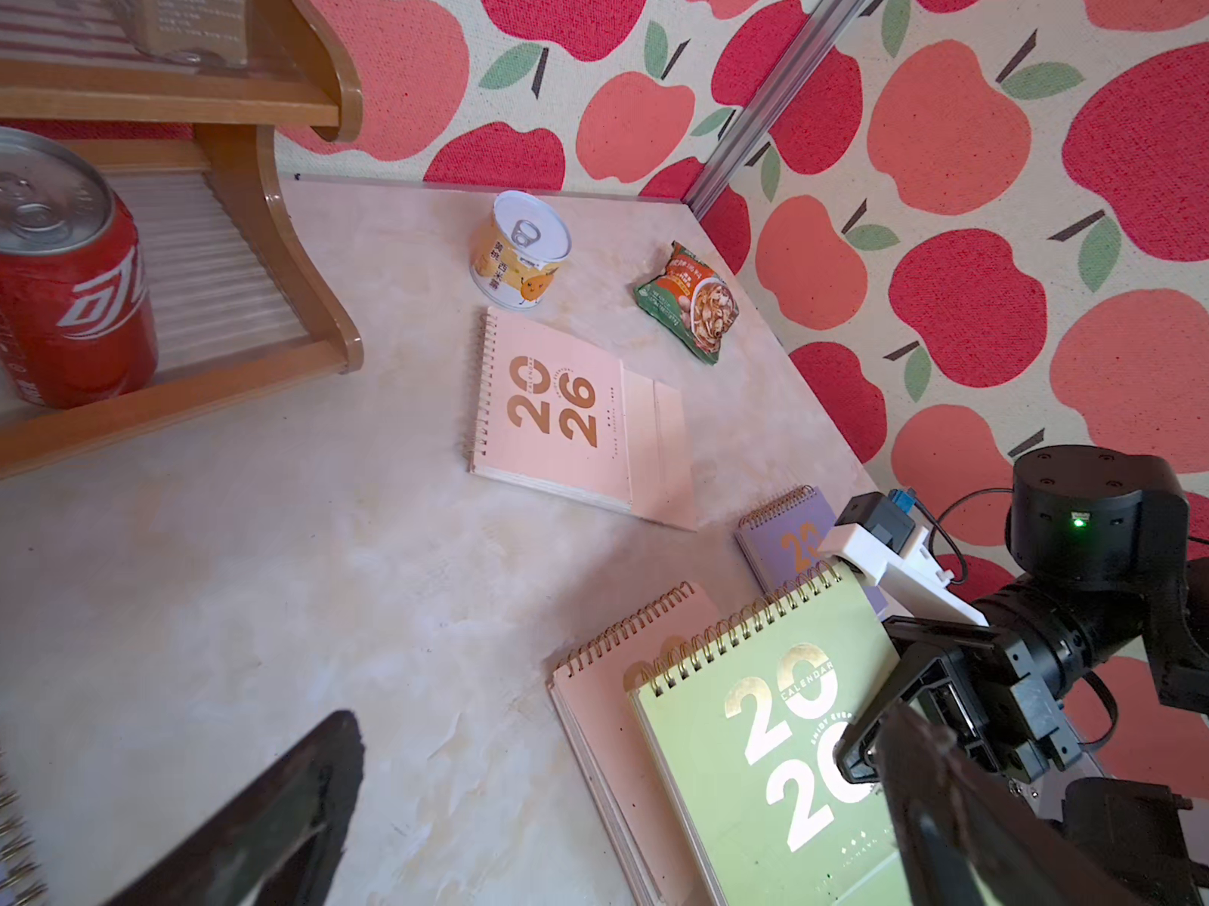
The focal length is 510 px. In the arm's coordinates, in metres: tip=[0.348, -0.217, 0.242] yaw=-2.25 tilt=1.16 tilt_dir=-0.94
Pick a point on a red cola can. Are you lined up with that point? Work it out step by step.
Red cola can: at (13, 224)
Going straight down, the gripper lands at: (382, 796)
Offset right in the image ≈ -0.186 m
Offset up in the image ≈ 0.153 m
Image right, in the arm's axes = (cos(yaw), sin(yaw)) = (cos(-2.25), sin(-2.25)) = (-0.628, -0.778)
Image up, in the arm's axes = (-sin(yaw), cos(yaw)) = (0.778, -0.628)
Move = offset right × image right + offset up × image up = -0.186 × (-0.628, -0.778) + 0.153 × (0.778, -0.628) = (0.236, 0.049) m
New position = tip + move = (0.348, -0.217) + (0.236, 0.049) = (0.584, -0.168) m
Length of the move = √(0.236² + 0.049²) = 0.241 m
Lined up (within 0.02 m)? 0.241 ≥ 0.02, so no
